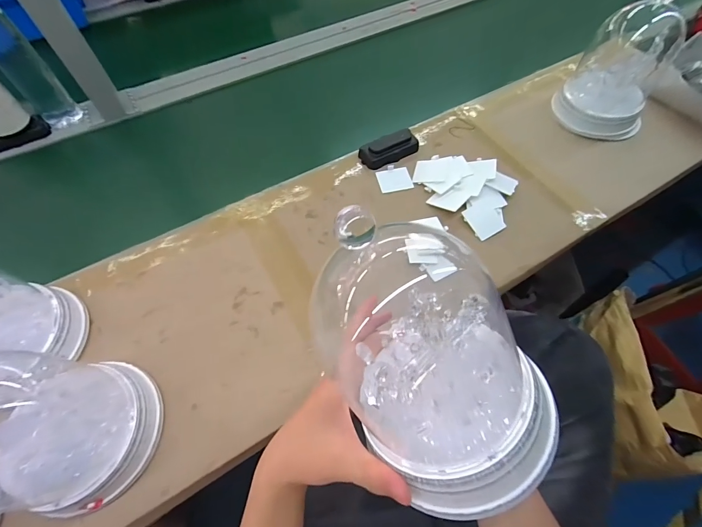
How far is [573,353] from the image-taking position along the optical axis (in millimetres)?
490

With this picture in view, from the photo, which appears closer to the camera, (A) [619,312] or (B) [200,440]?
(B) [200,440]

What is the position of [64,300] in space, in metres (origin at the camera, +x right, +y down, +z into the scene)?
(-0.370, 0.047, 0.437)

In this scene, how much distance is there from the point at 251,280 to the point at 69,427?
0.825ft

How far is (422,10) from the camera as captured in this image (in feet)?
2.845

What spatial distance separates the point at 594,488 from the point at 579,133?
0.591 meters

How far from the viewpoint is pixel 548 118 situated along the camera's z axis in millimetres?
711

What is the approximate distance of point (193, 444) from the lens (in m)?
0.391

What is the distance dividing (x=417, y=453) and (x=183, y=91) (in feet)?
2.682

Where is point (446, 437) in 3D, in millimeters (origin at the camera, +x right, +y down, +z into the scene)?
(67, 122, 239)

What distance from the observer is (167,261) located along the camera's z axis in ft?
1.635

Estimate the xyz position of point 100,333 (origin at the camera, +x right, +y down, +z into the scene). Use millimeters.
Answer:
(-328, 91, 443)

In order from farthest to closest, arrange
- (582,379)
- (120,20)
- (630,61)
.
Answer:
(120,20), (630,61), (582,379)

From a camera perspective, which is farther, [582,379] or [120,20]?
[120,20]

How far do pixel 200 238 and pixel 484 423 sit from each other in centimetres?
46.1

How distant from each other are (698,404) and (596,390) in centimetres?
39.5

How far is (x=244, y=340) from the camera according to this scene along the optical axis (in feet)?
1.487

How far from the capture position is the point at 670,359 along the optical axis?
0.977 m

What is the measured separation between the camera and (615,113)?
2.016 feet

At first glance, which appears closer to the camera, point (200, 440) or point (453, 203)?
point (200, 440)

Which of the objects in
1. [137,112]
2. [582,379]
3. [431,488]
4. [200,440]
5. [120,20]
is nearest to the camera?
[431,488]

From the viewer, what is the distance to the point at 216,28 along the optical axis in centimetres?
98.4

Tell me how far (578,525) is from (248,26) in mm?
1366
